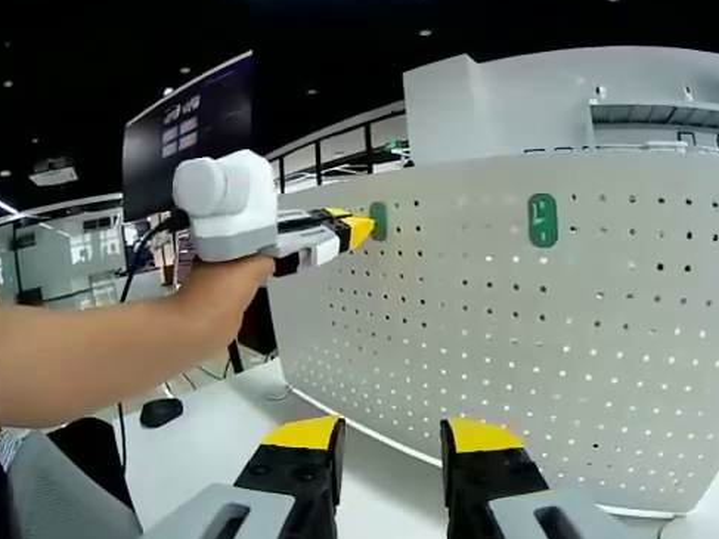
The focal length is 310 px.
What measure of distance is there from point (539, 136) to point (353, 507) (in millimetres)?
2812

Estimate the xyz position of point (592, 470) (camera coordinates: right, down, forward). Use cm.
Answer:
(23.4, 20.9, 20.2)

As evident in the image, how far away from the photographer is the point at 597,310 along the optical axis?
0.199 metres

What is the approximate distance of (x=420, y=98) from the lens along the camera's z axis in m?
2.716

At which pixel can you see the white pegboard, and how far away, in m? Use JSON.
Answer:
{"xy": [560, 338], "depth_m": 0.226}

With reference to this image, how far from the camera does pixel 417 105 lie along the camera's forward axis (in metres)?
2.753

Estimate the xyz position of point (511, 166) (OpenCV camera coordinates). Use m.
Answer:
(0.127, -0.089, 0.232)

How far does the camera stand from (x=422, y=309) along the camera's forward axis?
12.92 inches

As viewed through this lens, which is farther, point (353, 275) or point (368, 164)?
point (368, 164)

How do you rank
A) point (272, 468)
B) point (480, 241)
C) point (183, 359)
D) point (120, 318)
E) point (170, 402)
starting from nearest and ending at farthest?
point (272, 468)
point (120, 318)
point (183, 359)
point (480, 241)
point (170, 402)

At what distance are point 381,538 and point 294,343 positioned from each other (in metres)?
0.362

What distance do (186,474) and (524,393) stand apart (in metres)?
0.466

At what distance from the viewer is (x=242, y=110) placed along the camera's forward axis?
62.0 centimetres

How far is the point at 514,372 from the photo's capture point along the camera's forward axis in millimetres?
262

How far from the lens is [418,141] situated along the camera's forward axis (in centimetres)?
280.9

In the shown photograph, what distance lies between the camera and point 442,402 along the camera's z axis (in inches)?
13.00

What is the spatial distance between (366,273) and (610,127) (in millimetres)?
2549

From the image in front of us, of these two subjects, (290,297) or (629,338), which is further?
(290,297)

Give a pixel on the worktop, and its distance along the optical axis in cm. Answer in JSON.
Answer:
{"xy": [213, 445], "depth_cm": 41.4}
